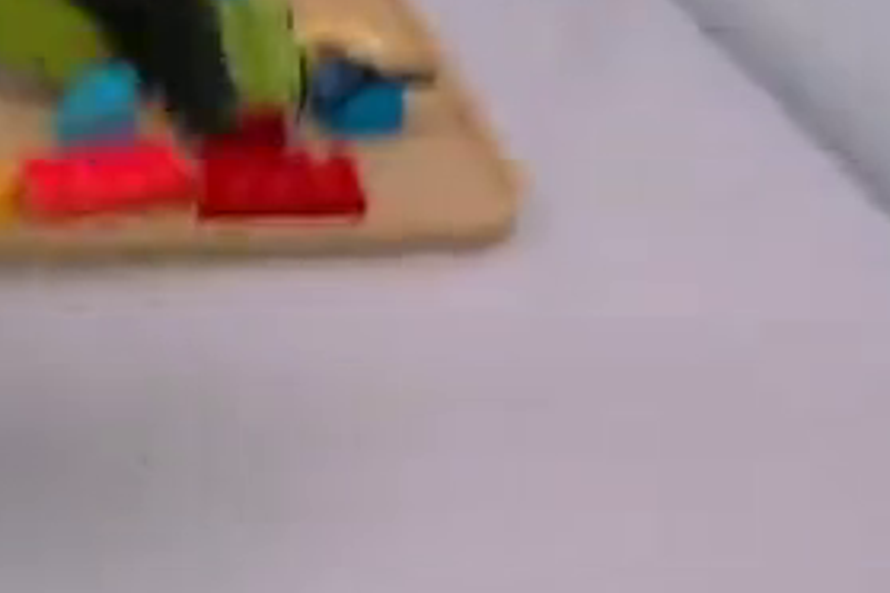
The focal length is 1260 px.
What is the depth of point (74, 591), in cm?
34.8
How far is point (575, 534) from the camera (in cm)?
38.7
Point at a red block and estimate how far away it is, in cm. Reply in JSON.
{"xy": [65, 186], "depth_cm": 47.5}
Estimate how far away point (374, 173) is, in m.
0.533
